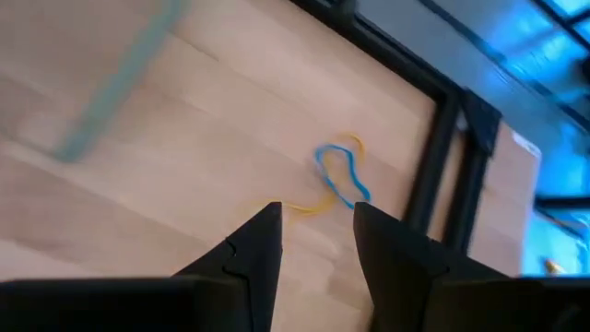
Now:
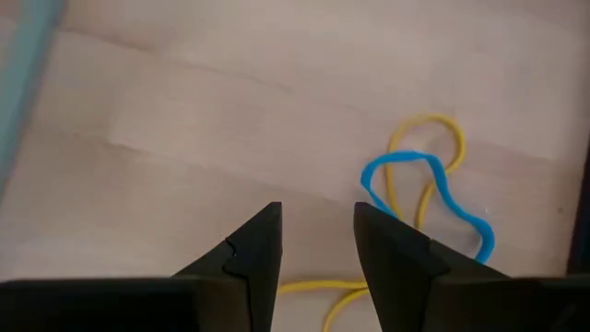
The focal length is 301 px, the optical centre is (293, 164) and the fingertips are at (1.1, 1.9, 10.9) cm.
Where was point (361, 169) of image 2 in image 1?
[314, 151]
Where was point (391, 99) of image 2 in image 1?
[333, 119]
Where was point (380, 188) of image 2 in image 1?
[323, 163]
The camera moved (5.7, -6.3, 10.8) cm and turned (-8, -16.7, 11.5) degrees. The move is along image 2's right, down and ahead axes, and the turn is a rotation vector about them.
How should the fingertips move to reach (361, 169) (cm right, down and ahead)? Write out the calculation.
Same point in image 1: (314, 151)
Lens distortion: small
With the camera's turn undone = (314, 151) rotated by (8, 16.7, -11.5) degrees = (400, 92)
Parallax in y = 92 − 169 = -77 px
Pixels from centre = 92 − 164 = -72 px
Depth = (focal length × move down − pixels from centre × move ahead) ÷ parallax = (301 × (-6.3) − (-72) × 10.8) ÷ (-77) = (-1896.3 − (-777.6)) ÷ (-77) = -1118.7 ÷ (-77) = 14.5 cm
Right of the camera = (x − centre x) × depth ÷ focal length = (361 − 293) × 14.5 ÷ 301 = 3.3 cm
Down from the camera = (y − centre y) × depth ÷ focal length = (169 − 164) × 14.5 ÷ 301 = 0.2 cm
From the fingertips = (right, down, depth) − fingertips = (3.3, 0.2, 14.5) − (1.1, 1.9, 10.9) = (2.2, -1.7, 3.6) cm
Between the fingers? no
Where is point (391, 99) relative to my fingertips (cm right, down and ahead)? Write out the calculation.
Same point in image 1: (333, 119)
Lens distortion: small
With the camera's turn undone = (333, 119) rotated by (8, 16.7, -11.5) degrees = (415, 52)
Parallax in y = 52 − 99 = -47 px
Pixels from centre = 52 − 164 = -112 px
Depth = (focal length × move down − pixels from centre × move ahead) ÷ parallax = (301 × (-6.3) − (-112) × 10.8) ÷ (-47) = (-1896.3 − (-1209.6)) ÷ (-47) = -686.7 ÷ (-47) = 14.6 cm
Right of the camera = (x − centre x) × depth ÷ focal length = (391 − 293) × 14.6 ÷ 301 = 4.8 cm
Down from the camera = (y − centre y) × depth ÷ focal length = (99 − 164) × 14.6 ÷ 301 = -3.2 cm
From the fingertips = (right, down, depth) − fingertips = (4.8, -3.2, 14.6) − (1.1, 1.9, 10.9) = (3.7, -5.1, 3.7) cm
Between the fingers? no
